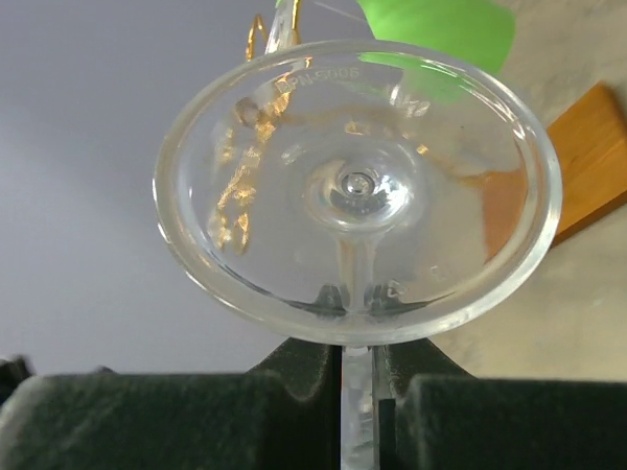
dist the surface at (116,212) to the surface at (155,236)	6.3 centimetres
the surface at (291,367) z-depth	8.2 centimetres
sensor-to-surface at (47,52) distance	70.2 centimetres
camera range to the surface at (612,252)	39.3 centimetres
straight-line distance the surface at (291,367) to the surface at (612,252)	42.1 centimetres
